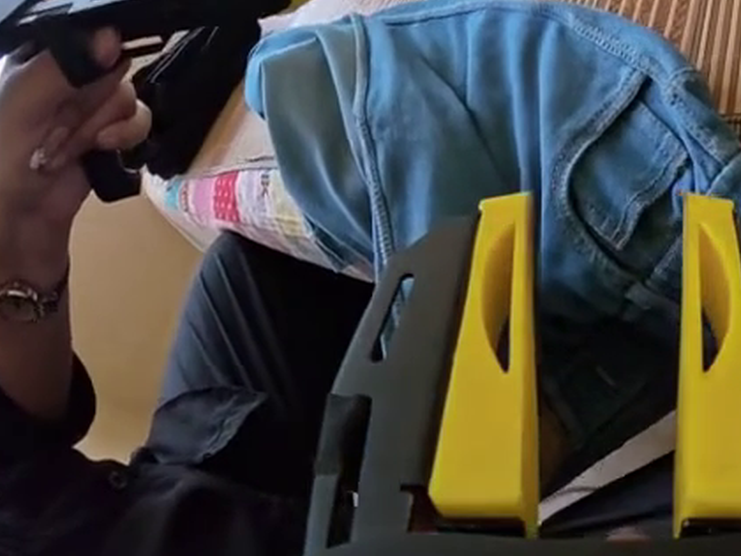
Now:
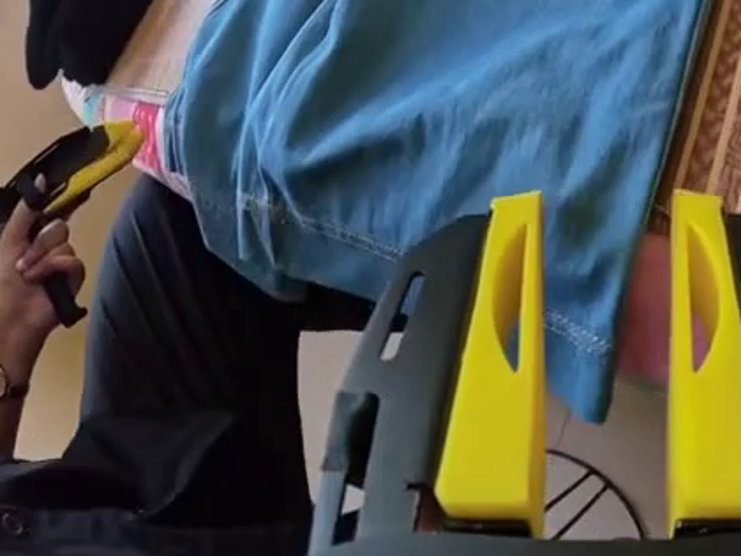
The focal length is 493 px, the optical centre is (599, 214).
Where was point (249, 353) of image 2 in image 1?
[308, 363]
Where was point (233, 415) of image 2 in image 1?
[291, 407]
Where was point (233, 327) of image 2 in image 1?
[296, 341]
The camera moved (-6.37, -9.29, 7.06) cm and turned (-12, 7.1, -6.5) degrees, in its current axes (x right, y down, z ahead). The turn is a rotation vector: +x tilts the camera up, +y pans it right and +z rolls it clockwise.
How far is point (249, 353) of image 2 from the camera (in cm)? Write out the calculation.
Same point in image 1: (308, 363)
Lens distortion: too large to triangulate
Depth: about 34.5 cm
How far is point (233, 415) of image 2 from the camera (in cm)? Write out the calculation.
Same point in image 1: (291, 407)
Lens distortion: too large to triangulate
Depth: about 30.3 cm
